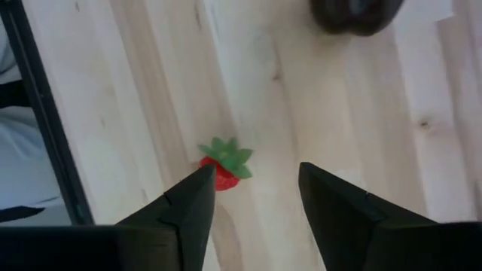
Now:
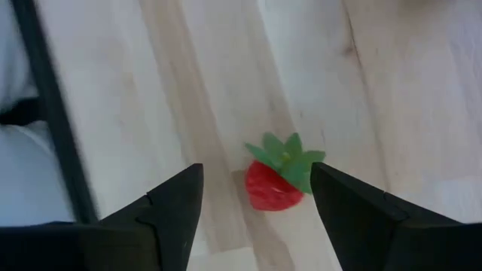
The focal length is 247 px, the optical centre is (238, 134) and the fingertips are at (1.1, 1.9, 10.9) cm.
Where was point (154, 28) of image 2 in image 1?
[132, 51]
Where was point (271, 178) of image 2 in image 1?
[217, 168]
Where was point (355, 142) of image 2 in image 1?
[277, 143]
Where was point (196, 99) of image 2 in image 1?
[164, 107]
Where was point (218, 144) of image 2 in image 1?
[180, 141]
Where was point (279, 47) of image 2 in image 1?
[228, 72]
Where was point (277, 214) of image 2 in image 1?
[221, 193]
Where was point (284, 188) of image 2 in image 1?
[224, 175]
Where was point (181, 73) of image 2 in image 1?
[152, 87]
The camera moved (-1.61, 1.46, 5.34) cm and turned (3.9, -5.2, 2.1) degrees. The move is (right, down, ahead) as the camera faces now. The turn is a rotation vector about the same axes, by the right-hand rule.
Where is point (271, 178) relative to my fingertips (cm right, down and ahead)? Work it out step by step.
Match in image 1: (217, 168)
Lens distortion: small
With the camera's turn undone = (217, 168) rotated by (-3.9, 5.2, -2.1) degrees = (241, 186)
Shift in x = 241 − 271 = -30 px
Pixels from centre = 241 − 238 = 3 px
Depth = (focal length × move right − pixels from centre × move ahead) / shift = (247 × (-1.61) − 3 × 5.34) / (-30) = (-397.67 − 16.02) / (-30) = -413.69 / (-30) = 13.8 cm
Right of the camera = (x − centre x) × depth / focal length = (271 − 238) × 13.8 / 247 = 1.8 cm
Down from the camera = (y − centre y) × depth / focal length = (178 − 134) × 13.8 / 247 = 2.5 cm
Offset = (right, down, depth) − fingertips = (1.8, 2.5, 13.8) − (1.1, 1.9, 10.9) = (0.7, 0.6, 2.9) cm
Would the fingertips close on that exact spot? no
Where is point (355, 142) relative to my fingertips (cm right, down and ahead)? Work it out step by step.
Match in image 1: (277, 143)
Lens distortion: small
With the camera's turn undone = (277, 143) rotated by (-3.9, 5.2, -2.1) degrees = (301, 158)
Shift in x = 301 − 355 = -54 px
Pixels from centre = 301 − 238 = 63 px
Depth = (focal length × move right − pixels from centre × move ahead) / shift = (247 × (-1.61) − 63 × 5.34) / (-54) = (-397.67 − 336.42) / (-54) = -734.09 / (-54) = 13.6 cm
Right of the camera = (x − centre x) × depth / focal length = (355 − 238) × 13.6 / 247 = 6.4 cm
Down from the camera = (y − centre y) × depth / focal length = (142 − 134) × 13.6 / 247 = 0.4 cm
Offset = (right, down, depth) − fingertips = (6.4, 0.4, 13.6) − (1.1, 1.9, 10.9) = (5.3, -1.5, 2.7) cm
Would the fingertips close on that exact spot? no
